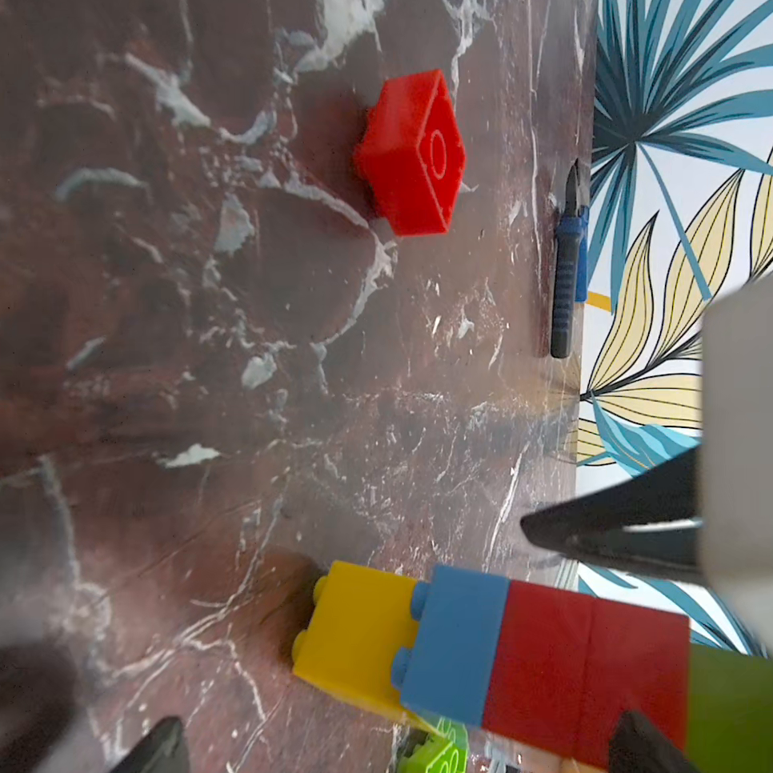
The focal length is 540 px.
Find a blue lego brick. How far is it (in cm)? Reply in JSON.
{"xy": [440, 674], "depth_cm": 12.0}
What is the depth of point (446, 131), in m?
0.175
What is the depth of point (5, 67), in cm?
8.0
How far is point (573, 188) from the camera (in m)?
0.449
